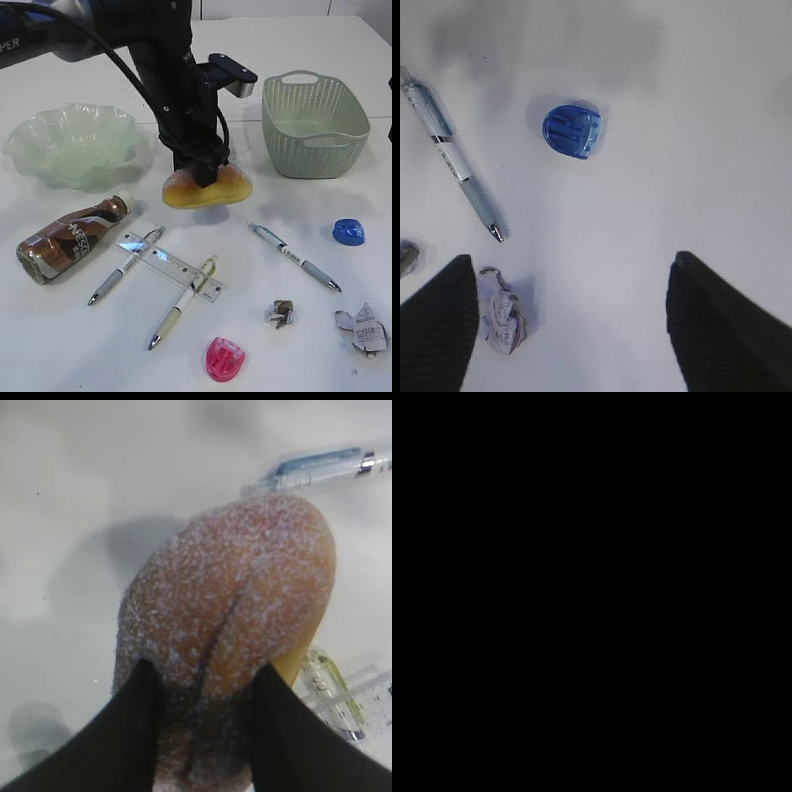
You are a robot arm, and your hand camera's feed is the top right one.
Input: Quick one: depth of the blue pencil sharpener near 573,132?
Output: Approximately 29.5cm.
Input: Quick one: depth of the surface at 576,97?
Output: Approximately 30.4cm.
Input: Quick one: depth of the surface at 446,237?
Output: Approximately 31.8cm.
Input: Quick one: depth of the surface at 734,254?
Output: Approximately 32.6cm.
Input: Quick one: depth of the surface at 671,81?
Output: Approximately 30.4cm.
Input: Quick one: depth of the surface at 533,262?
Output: Approximately 32.3cm.
